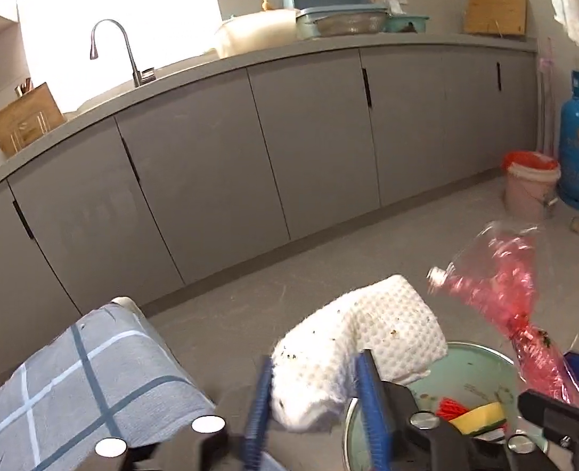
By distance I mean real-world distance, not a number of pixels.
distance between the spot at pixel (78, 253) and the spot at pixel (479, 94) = 176.9 centimeters
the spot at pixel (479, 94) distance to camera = 125.8 centimeters
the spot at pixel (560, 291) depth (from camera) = 79.6 centimeters
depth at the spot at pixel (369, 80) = 107.7 centimeters
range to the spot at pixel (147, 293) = 110.6 centimeters
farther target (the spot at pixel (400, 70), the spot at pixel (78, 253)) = The spot at pixel (400, 70)
